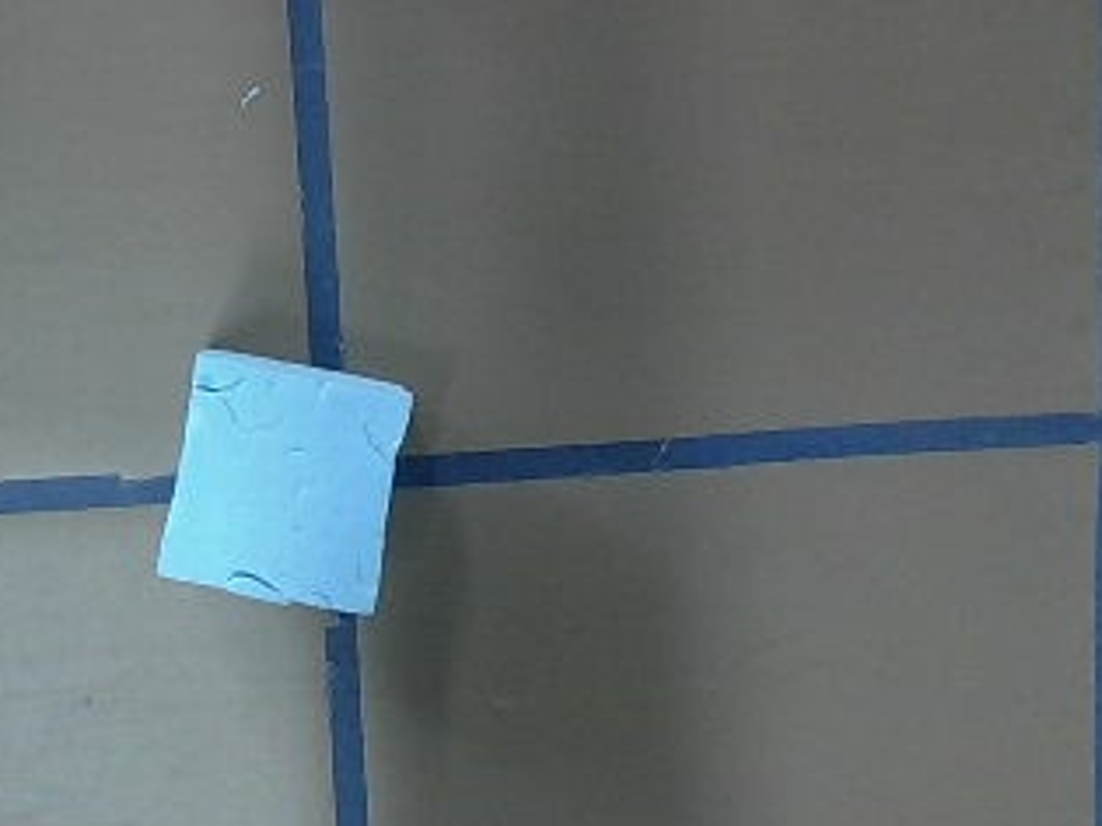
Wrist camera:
1. Range to the pale sky-blue foam cube (cm)? Format: JSON
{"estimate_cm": 43.0}
2. How much jaw opening does the pale sky-blue foam cube require (cm)? Format: JSON
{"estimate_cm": 5.6}
